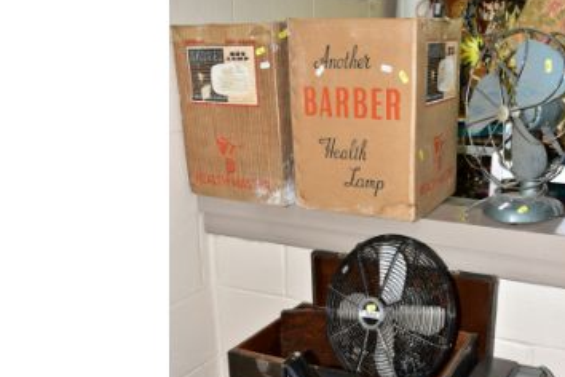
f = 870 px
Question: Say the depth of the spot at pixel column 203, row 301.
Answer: Approx. 2.41 metres

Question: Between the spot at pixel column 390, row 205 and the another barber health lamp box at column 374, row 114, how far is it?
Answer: Approx. 0.20 metres

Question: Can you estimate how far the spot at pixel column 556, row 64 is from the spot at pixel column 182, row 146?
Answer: Approx. 0.94 metres

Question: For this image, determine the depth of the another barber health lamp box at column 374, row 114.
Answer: Approx. 1.85 metres

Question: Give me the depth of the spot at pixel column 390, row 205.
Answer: Approx. 1.91 metres

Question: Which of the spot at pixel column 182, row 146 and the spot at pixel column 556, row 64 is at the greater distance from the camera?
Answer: The spot at pixel column 182, row 146

